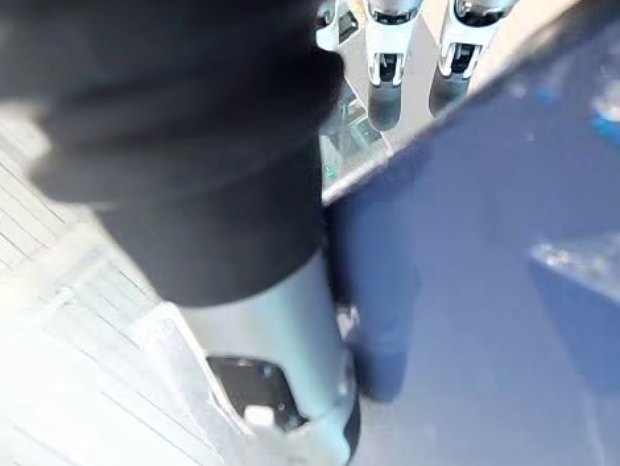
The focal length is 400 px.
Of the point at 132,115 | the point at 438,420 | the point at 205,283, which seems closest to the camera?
the point at 132,115

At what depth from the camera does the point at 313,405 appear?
0.088 metres

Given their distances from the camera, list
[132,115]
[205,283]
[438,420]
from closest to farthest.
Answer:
1. [132,115]
2. [205,283]
3. [438,420]

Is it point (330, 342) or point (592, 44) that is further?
point (330, 342)

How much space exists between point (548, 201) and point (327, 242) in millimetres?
46

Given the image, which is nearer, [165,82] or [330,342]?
[165,82]

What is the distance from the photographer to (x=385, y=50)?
154mm

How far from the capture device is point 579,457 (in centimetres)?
7.8

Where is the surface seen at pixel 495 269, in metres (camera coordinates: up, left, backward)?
(-0.007, -0.037, -0.079)

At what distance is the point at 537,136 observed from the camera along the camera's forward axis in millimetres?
68

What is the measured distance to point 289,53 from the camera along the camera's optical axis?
0.203 feet

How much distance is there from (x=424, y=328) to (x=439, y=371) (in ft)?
0.036

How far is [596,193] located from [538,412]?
47mm

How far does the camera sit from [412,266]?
0.294 feet

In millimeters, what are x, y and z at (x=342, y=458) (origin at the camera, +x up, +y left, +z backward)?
(-58, -8, -106)

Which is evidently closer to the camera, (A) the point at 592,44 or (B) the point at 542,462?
(A) the point at 592,44

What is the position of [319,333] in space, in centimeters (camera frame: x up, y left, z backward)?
(-2.1, -0.2, -8.7)

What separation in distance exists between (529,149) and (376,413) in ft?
0.222

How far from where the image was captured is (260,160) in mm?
63

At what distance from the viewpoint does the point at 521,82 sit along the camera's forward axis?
6.7cm

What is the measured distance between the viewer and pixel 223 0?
0.178 feet
